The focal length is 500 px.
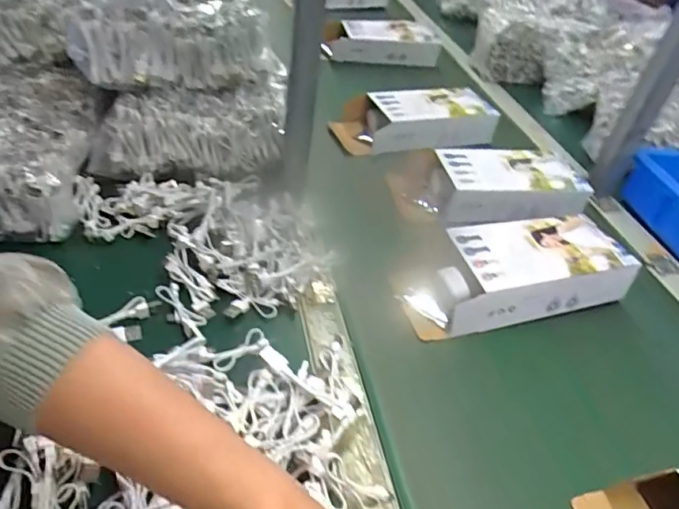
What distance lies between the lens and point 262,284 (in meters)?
0.489

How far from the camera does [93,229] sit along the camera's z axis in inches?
20.96

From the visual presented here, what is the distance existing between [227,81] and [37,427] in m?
0.481

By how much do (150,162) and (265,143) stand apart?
5.56 inches

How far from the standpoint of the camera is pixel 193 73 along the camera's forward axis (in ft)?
1.914

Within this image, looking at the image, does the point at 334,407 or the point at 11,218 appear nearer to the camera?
the point at 334,407

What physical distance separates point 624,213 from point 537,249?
11.00 inches

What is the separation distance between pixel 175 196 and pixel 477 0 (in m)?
1.023

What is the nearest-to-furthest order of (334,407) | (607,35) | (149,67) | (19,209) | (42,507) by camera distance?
(42,507) < (334,407) < (19,209) < (149,67) < (607,35)

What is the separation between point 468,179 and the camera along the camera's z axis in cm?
62.9

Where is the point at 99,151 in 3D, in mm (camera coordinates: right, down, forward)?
(-280, -120, 586)

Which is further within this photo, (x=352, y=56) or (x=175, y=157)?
(x=352, y=56)

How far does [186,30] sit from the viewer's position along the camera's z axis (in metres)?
0.570

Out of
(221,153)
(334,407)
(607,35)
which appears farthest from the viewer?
(607,35)

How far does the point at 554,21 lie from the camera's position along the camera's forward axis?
99.1cm

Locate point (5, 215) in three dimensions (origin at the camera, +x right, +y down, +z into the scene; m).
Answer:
(-0.335, -0.039, 0.502)

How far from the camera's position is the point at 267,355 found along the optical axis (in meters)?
0.420

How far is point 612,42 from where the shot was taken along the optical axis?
100.1 centimetres

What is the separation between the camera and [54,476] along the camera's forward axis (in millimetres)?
343

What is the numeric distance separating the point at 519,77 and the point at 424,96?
324 mm

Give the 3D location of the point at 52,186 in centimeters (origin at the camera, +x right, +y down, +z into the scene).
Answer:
(-28.1, -6.6, 49.1)

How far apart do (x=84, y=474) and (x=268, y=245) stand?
0.828 feet

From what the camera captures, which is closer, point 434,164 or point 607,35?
point 434,164
